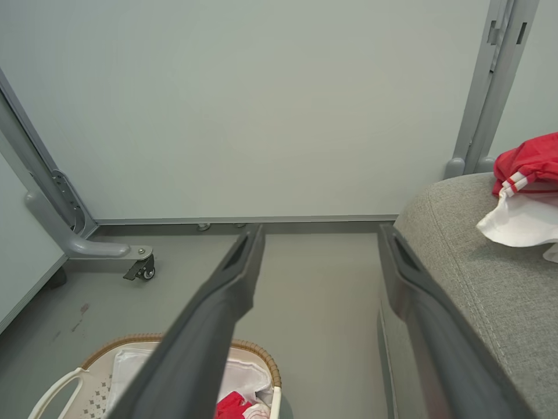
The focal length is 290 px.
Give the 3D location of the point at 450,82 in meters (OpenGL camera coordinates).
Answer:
(0.333, 0.247, -0.513)

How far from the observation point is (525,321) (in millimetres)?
190

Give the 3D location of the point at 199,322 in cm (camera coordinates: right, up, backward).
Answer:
(-1.9, -2.7, -7.1)

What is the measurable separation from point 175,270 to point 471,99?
2.588 feet

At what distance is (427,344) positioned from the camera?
0.205 feet

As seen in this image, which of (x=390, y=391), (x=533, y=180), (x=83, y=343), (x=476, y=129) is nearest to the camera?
(x=533, y=180)

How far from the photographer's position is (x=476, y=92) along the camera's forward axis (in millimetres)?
516

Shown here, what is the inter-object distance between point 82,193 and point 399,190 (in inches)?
32.19

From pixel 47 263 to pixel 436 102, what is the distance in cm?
91.9

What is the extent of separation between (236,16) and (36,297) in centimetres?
80.8

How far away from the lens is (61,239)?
2.317 ft

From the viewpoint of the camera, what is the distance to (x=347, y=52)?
0.513 metres

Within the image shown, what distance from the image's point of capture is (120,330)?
0.642m

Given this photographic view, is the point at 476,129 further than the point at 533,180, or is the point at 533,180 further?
the point at 476,129

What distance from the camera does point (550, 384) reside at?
157 mm

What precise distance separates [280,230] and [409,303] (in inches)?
30.06

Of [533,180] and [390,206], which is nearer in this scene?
[533,180]

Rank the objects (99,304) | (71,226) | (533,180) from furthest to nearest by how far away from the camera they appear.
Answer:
(71,226) → (99,304) → (533,180)

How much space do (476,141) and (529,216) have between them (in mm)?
440

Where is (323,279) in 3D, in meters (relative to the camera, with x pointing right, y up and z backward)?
(0.107, -0.167, -0.671)

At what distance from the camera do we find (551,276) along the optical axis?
0.666ft

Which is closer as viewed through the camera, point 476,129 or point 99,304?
point 476,129

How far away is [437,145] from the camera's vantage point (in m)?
0.588
